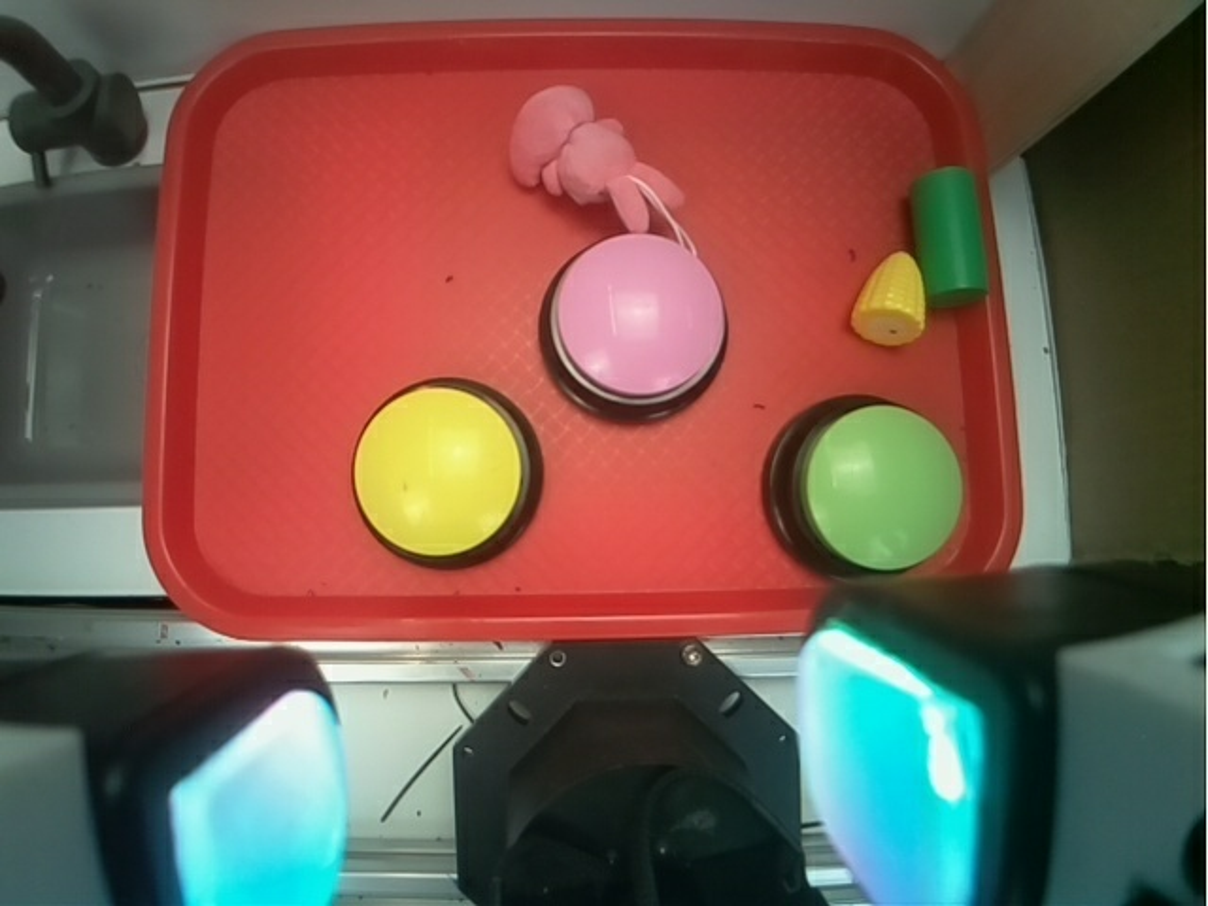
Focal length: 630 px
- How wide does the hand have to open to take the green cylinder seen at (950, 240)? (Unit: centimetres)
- About 3.0 centimetres.
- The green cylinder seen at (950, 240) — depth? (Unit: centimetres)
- Looks like 28.2 centimetres.
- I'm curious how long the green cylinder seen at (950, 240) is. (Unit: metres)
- It comes to about 0.066 metres.
